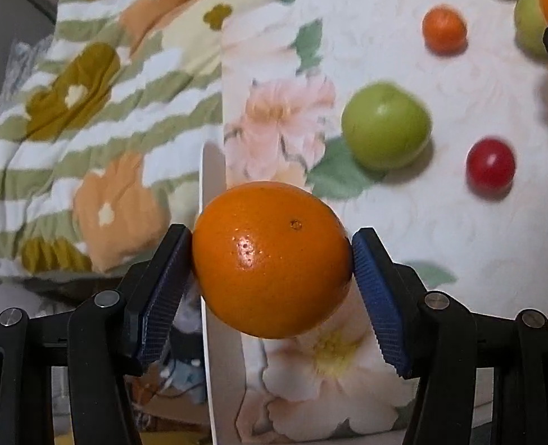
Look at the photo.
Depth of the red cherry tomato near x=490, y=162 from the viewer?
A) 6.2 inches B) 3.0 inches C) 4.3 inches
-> A
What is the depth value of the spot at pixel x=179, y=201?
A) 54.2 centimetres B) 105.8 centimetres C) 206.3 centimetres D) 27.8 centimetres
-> A
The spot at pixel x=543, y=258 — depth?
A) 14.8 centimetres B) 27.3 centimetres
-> A
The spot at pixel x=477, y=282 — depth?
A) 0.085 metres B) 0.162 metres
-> B
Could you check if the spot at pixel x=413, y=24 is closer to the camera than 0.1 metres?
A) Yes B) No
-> B
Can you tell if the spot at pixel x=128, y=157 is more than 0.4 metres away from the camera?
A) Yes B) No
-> A
